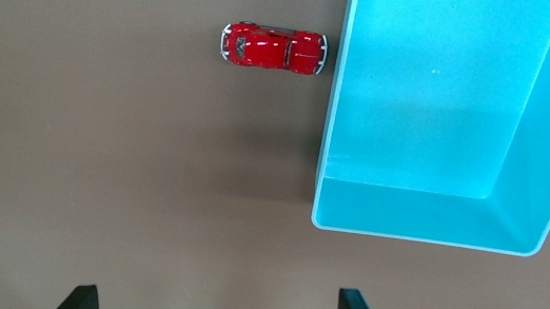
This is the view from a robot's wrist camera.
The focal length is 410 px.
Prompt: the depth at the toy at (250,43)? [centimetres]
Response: It's roughly 43.3 cm from the lens.

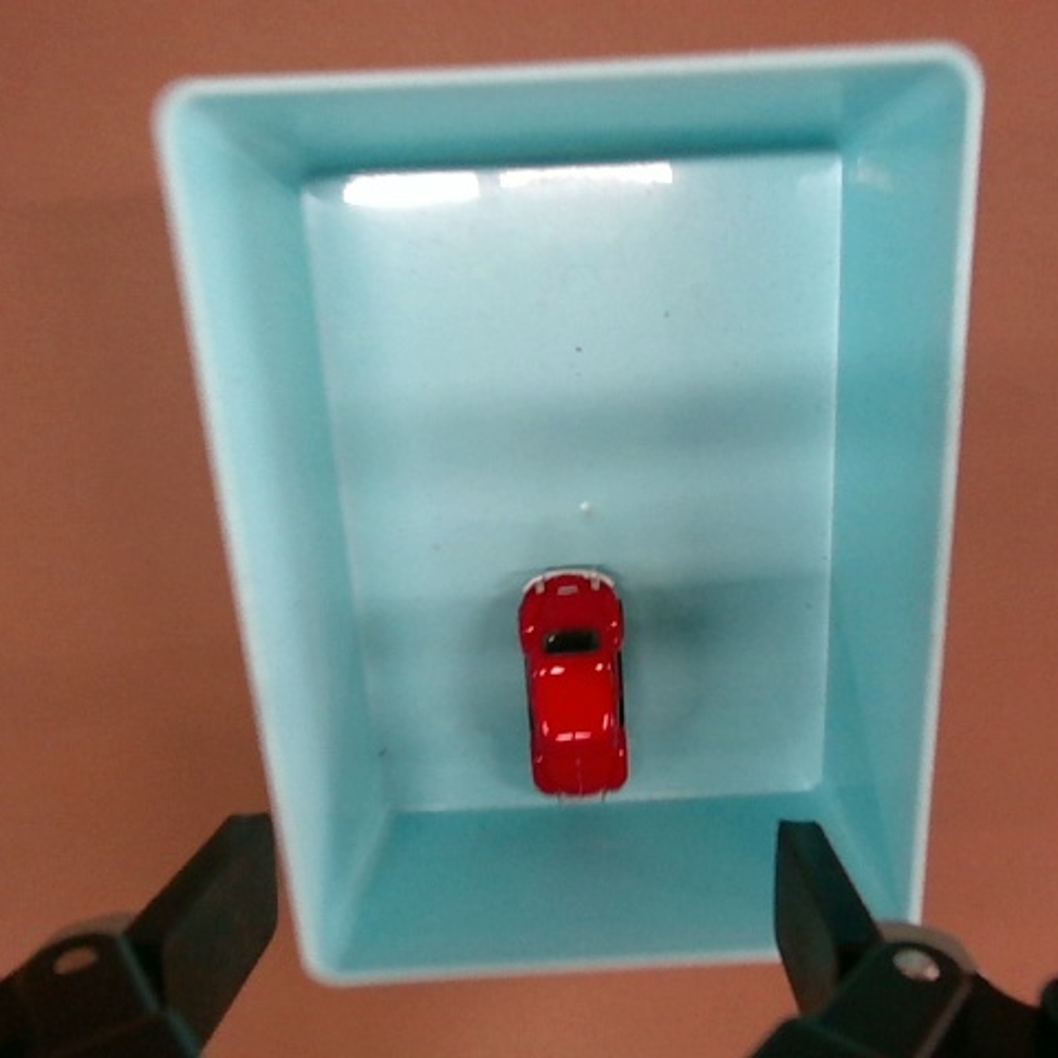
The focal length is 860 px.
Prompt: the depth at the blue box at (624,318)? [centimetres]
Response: It's roughly 36.1 cm from the lens.

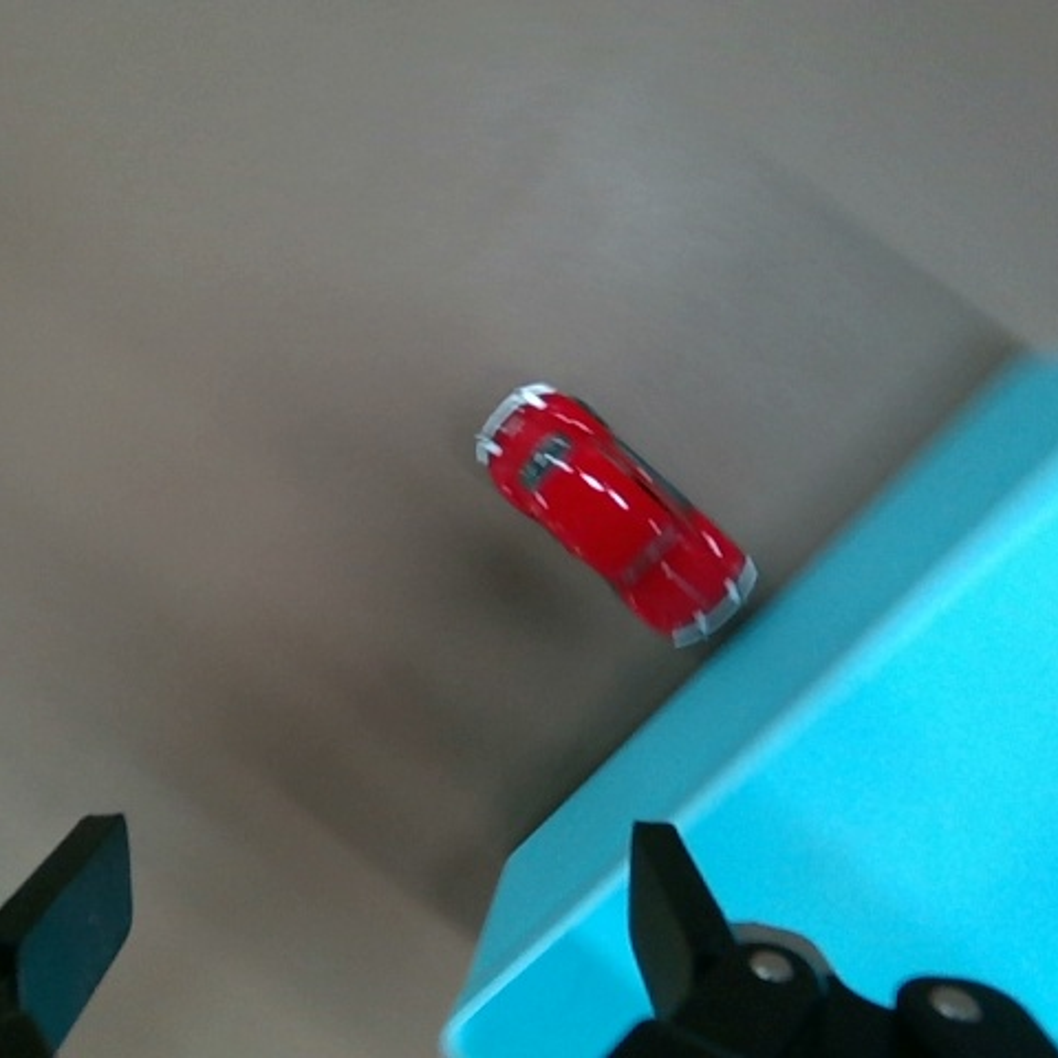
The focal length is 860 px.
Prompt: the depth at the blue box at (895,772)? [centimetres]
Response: It's roughly 34.7 cm from the lens.

